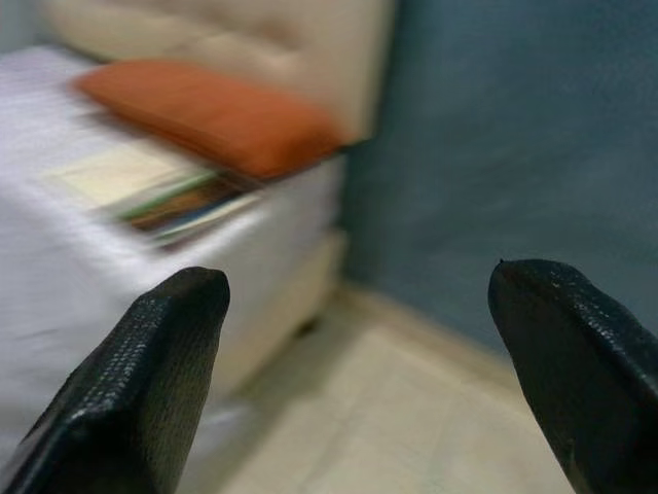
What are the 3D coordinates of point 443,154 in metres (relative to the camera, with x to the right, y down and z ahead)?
(0.213, -0.180, 0.812)

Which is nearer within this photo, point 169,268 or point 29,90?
point 169,268

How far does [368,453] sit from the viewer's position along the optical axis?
84.3 centimetres

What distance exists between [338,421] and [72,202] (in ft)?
2.13

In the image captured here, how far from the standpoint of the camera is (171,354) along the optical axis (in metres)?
0.07

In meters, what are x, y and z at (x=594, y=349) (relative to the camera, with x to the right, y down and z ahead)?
(0.041, 0.016, 0.065)

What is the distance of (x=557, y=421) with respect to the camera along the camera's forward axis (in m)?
0.07

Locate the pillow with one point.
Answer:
(207, 114)

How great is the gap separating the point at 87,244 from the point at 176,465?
1.776ft

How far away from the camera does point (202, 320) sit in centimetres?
8.3

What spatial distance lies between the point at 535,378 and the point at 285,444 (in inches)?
33.38

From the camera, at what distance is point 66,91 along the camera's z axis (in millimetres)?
889

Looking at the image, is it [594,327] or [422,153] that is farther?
[422,153]

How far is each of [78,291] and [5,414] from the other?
0.14m

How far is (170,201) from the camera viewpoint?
0.62 meters

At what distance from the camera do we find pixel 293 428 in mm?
859

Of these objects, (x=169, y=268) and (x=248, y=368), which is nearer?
(x=169, y=268)

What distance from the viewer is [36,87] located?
880 millimetres
